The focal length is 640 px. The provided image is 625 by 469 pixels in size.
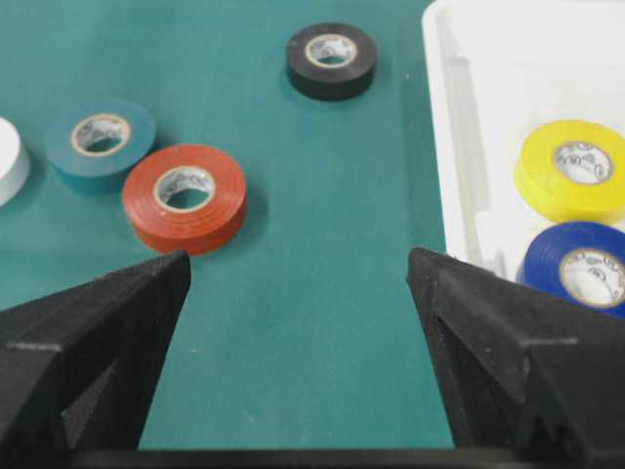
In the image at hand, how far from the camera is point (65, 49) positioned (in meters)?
0.47

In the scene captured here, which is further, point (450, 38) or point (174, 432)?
point (450, 38)

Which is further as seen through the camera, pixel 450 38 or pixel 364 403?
pixel 450 38

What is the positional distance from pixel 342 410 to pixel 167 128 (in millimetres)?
226

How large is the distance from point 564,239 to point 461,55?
180 mm

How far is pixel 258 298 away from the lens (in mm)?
355

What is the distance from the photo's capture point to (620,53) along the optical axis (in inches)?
18.35

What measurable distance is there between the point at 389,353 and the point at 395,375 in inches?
0.51

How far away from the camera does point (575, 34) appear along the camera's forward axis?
0.46 m

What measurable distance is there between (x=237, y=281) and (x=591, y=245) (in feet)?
0.65

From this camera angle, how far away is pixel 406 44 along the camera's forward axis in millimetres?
483

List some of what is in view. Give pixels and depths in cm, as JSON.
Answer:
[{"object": "orange tape", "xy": [186, 197], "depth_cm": 39.6}, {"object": "white case", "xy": [451, 126], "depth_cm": 38.0}]

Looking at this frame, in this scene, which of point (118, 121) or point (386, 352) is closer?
point (386, 352)

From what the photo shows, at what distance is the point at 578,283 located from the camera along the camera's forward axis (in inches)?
13.99

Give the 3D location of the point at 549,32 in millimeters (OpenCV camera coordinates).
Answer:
(173, -153, 458)

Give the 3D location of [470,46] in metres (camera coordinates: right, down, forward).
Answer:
(0.118, -0.145, 0.464)

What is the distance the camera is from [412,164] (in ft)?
1.35

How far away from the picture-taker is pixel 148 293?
0.13m
